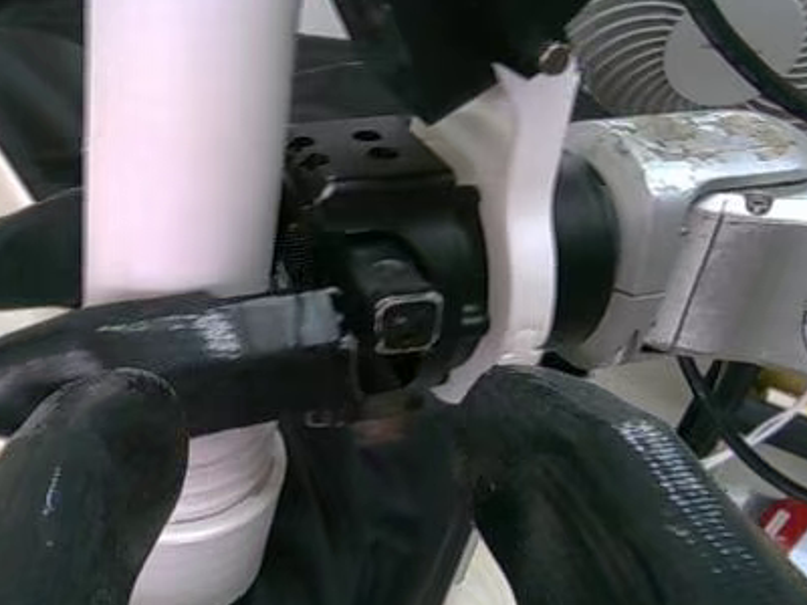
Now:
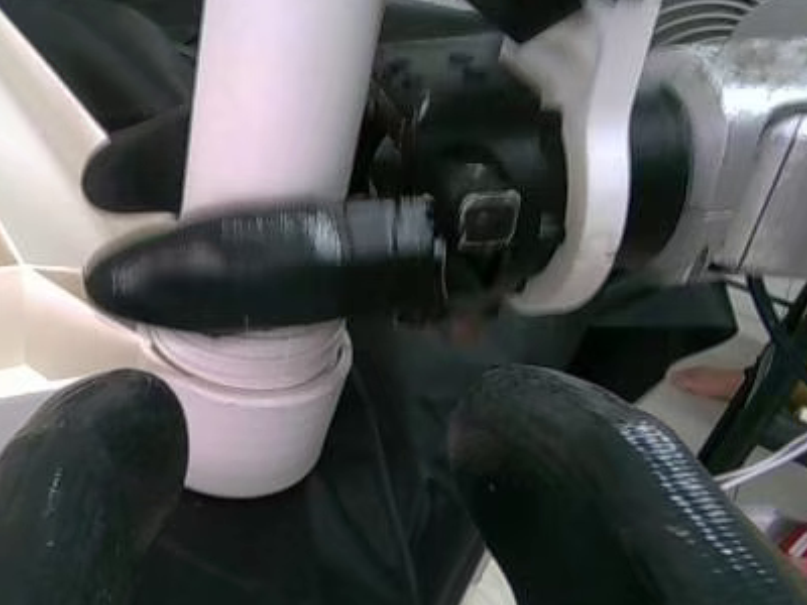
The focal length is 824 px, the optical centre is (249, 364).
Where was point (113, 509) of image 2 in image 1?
on the gripper
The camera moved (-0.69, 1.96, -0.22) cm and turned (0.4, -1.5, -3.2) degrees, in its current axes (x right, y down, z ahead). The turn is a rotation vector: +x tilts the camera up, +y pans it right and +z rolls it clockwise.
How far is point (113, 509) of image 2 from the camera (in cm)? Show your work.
In image 1: it moves with the camera, so can't triangulate
Estimated depth ≈ 7.5 cm
